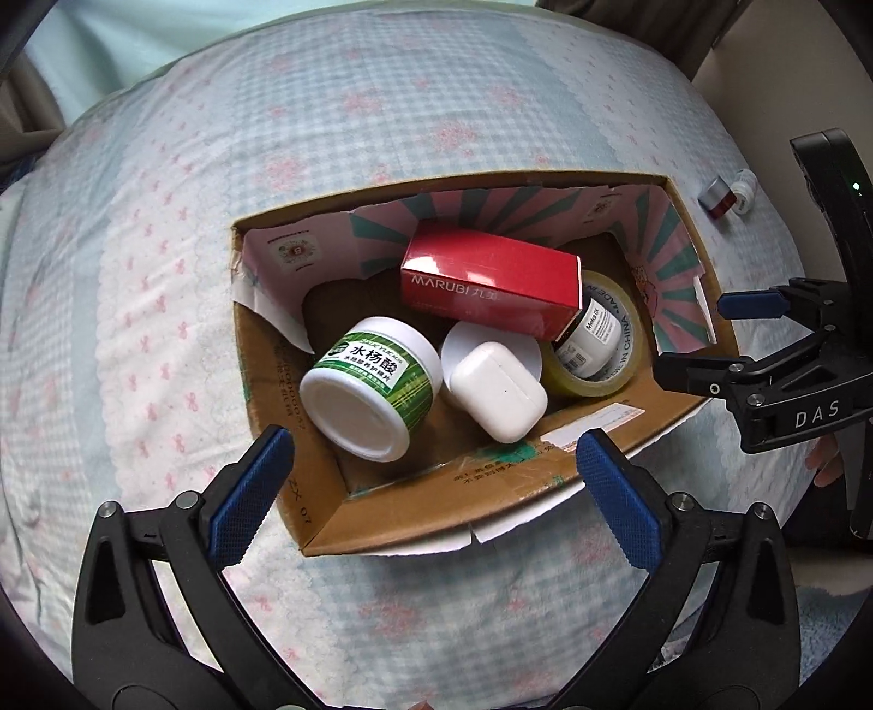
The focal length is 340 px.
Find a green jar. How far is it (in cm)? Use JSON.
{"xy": [370, 388], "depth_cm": 15.6}
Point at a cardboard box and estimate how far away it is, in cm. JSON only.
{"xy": [436, 508], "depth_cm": 15.1}
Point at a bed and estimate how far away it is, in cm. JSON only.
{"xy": [163, 273], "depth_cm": 23.0}
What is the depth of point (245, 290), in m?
0.149
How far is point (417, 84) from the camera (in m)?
0.308
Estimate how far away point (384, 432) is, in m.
0.165
